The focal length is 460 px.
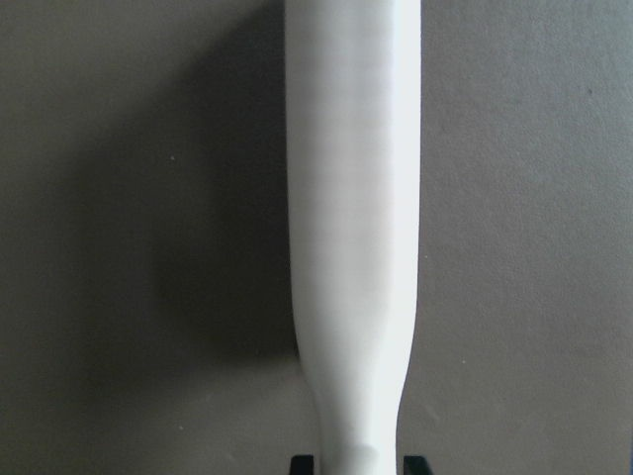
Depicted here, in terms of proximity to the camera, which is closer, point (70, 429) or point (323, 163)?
point (323, 163)

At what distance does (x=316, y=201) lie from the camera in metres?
0.115

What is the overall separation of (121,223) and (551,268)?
18.5cm

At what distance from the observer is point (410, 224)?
118 millimetres

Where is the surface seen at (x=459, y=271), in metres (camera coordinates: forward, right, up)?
(0.197, 0.061, -0.015)

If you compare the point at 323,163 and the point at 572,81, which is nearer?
the point at 323,163

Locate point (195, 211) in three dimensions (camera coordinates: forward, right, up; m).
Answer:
(0.194, -0.052, 0.011)

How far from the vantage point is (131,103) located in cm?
19.0

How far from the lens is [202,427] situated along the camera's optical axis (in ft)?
0.664

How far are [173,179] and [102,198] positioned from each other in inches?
1.23

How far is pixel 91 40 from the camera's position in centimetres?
18.7

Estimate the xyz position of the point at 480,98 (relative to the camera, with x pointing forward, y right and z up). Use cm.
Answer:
(19.0, 6.8, 5.7)

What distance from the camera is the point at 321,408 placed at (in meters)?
0.115

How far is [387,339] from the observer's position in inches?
4.41

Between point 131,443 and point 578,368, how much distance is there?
0.201 meters

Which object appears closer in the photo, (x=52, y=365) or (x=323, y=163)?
(x=323, y=163)

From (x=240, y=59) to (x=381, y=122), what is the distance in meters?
0.099

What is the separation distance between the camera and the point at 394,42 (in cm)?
11.5

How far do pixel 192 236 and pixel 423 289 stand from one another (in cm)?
10.2

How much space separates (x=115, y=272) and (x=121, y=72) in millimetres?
84

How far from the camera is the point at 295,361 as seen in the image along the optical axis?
7.88 inches
